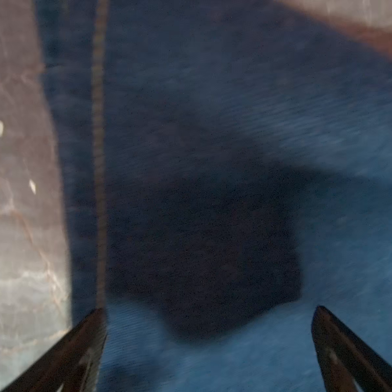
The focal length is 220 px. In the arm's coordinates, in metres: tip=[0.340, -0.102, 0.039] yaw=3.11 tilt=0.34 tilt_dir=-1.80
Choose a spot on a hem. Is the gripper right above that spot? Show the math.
Hem: pixel (80, 170)
Going straight down, the gripper lands at: (202, 283)
Offset right in the picture ≈ -0.062 m
Offset up in the picture ≈ 0.060 m
Picture right, in the arm's axes = (cos(yaw), sin(yaw)) = (cos(3.11), sin(3.11)) = (-1.000, 0.032)
Picture up, in the arm's axes = (-sin(yaw), cos(yaw)) = (-0.032, -1.000)
Move = offset right * picture right + offset up * picture up = -0.062 * (-1.000, 0.032) + 0.060 * (-0.032, -1.000) = (0.060, -0.062) m
Target = tip + move = (0.340, -0.102) + (0.060, -0.062) = (0.400, -0.164) m
Length of the move = sqrt(0.060^2 + (-0.062)^2) = 0.086 m
Lined up (within 0.02 m)? 0.086 >= 0.02, so no
